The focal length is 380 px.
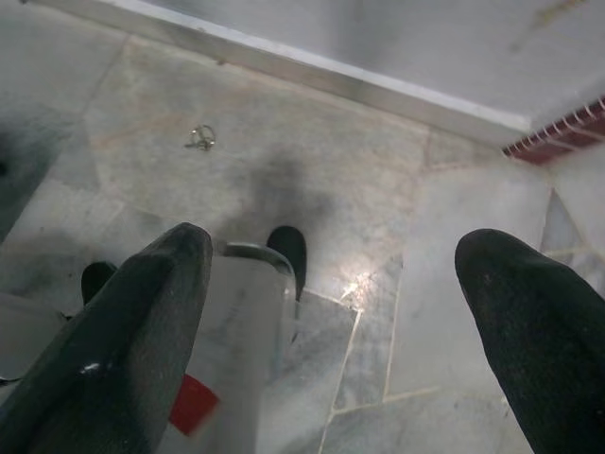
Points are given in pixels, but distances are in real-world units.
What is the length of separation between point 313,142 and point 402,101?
156 millimetres

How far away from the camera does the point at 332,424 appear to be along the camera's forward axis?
24.73 inches

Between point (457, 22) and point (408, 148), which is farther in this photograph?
point (408, 148)

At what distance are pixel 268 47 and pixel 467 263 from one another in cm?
55.9

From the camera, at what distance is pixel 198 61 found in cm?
66.2

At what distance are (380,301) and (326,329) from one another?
0.10 metres

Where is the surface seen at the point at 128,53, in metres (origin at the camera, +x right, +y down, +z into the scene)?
(-0.306, -0.301, 0.671)

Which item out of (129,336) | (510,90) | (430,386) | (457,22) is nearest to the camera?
(129,336)

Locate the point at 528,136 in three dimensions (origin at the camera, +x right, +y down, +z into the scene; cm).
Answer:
(33.0, -12.8, 55.6)

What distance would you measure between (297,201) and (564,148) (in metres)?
0.40

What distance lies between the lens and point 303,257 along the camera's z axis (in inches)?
24.95

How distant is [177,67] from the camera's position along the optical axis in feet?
2.18

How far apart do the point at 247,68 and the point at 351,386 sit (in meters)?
0.56

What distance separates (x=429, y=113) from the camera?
0.59 m

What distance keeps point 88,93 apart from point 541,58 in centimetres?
68.8

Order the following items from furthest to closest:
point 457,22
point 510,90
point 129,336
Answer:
point 510,90 > point 457,22 > point 129,336

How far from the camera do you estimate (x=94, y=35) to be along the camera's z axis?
0.68m

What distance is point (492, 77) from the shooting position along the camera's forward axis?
0.47 m

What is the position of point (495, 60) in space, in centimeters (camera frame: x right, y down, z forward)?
(22.3, -19.0, 44.0)

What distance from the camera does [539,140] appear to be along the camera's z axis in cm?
53.6

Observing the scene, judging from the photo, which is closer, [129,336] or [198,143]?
[129,336]

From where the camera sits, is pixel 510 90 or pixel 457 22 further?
pixel 510 90

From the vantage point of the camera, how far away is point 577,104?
1.482 feet
